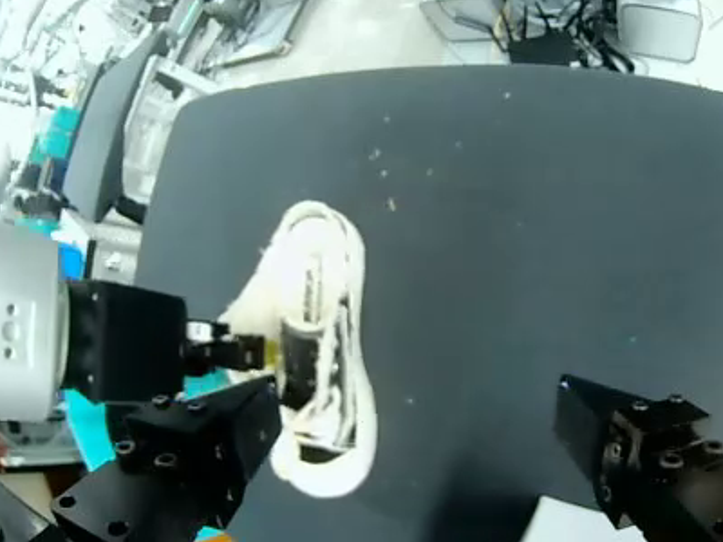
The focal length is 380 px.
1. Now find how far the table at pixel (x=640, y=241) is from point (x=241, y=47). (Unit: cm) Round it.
Approximately 227 cm.
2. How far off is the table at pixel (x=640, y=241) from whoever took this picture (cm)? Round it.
Estimated at 22 cm.
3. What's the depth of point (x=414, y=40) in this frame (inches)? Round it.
Its depth is about 49 in.
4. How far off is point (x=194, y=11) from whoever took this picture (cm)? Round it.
Depth: 246 cm.
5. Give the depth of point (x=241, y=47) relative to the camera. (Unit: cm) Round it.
The camera is 187 cm from point (x=241, y=47).
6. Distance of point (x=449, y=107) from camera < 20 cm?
Nope
